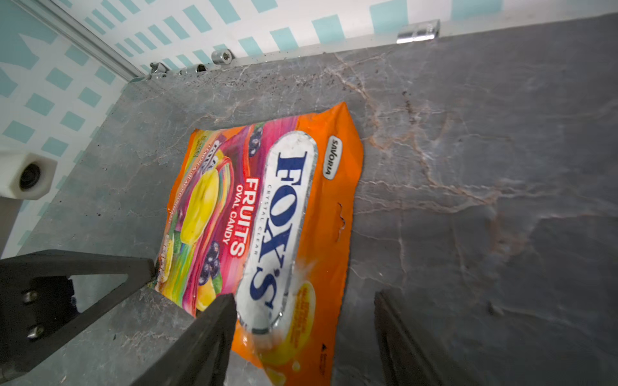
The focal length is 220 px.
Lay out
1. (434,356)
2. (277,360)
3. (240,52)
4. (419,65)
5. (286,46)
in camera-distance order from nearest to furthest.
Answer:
(434,356) → (277,360) → (419,65) → (286,46) → (240,52)

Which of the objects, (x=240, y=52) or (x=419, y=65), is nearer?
(x=419, y=65)

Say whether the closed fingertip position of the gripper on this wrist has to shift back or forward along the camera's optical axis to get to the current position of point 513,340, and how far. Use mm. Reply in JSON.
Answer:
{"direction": "back", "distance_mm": 18}

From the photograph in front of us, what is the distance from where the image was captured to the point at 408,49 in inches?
5.83

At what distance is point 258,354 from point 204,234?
0.262ft

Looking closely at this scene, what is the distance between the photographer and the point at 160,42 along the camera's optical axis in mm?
367

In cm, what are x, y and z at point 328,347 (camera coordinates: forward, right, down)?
(9.8, 1.1, 6.8)

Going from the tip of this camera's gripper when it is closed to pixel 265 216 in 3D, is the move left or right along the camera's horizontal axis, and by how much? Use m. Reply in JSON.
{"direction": "left", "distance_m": 0.022}

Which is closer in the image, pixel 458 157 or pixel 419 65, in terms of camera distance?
pixel 458 157

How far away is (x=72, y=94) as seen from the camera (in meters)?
0.46

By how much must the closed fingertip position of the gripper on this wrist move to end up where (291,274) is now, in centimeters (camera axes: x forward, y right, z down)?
(0.0, -0.6, -1.5)

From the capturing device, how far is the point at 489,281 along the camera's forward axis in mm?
86

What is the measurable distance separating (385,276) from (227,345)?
0.243 feet

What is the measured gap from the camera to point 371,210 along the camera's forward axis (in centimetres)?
11.9

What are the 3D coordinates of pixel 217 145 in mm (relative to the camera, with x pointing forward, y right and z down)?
(174, -70, -31)

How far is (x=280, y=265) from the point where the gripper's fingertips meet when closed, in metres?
0.02

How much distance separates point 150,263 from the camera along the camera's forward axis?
17.8cm

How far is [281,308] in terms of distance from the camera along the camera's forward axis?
0.09 meters

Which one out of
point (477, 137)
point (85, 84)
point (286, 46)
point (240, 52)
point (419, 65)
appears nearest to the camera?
point (477, 137)

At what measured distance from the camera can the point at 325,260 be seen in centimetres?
10.5

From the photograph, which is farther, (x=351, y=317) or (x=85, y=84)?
(x=85, y=84)

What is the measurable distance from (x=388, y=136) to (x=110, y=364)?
0.26 meters

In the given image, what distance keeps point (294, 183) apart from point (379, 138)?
6.0 cm

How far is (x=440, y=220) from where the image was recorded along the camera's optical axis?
0.10 metres

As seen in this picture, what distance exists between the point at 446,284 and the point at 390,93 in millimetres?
108

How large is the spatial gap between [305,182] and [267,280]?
47mm

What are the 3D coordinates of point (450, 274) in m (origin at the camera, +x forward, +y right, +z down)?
(0.093, 0.063, 0.035)
